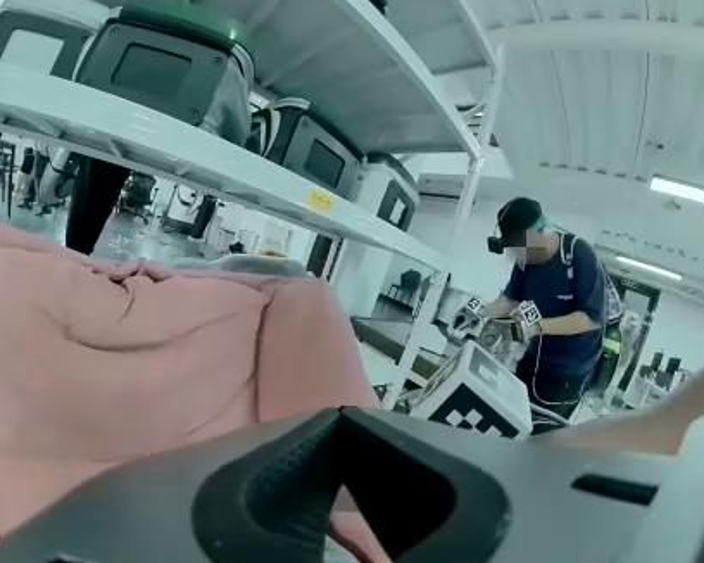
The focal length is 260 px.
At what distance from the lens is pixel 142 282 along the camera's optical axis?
0.809 ft

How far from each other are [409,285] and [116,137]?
4.751m

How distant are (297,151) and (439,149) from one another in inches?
25.37

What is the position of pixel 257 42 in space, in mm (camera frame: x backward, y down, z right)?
(-556, -690, -259)

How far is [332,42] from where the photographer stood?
1.679 feet

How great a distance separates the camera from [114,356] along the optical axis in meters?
0.198

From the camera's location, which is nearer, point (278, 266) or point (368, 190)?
point (368, 190)

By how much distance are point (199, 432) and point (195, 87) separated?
0.500 m

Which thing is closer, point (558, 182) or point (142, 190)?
point (558, 182)

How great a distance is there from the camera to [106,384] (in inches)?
7.31

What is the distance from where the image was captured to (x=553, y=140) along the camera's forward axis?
7.215 ft

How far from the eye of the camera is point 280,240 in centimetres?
315.9

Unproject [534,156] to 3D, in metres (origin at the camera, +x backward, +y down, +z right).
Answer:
(-2.611, -1.473, 2.198)

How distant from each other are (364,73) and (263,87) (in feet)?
1.456

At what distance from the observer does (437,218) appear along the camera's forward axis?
4.434m

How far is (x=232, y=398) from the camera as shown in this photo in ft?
0.988

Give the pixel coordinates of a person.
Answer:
[556,309]

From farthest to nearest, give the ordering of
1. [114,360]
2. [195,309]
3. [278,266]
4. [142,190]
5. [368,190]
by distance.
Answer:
[142,190]
[278,266]
[368,190]
[195,309]
[114,360]
